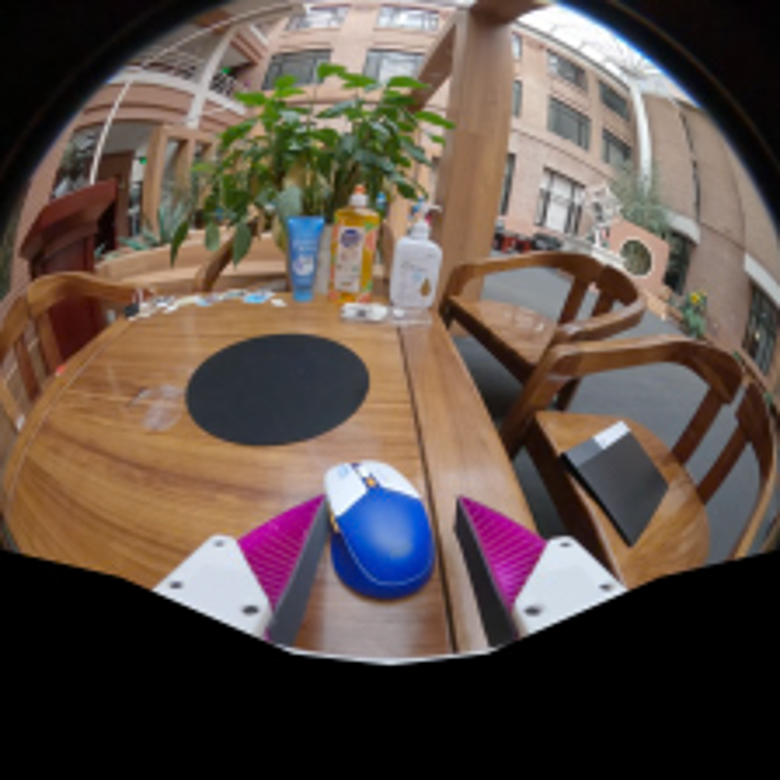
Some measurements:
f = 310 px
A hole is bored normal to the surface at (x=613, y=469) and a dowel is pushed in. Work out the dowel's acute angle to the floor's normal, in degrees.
3°
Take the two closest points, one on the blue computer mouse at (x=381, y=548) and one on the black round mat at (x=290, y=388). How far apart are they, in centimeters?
6.2 centimetres
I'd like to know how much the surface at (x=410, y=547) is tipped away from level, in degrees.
28°
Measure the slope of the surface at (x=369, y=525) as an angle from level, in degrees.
9°
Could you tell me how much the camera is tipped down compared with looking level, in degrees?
36°
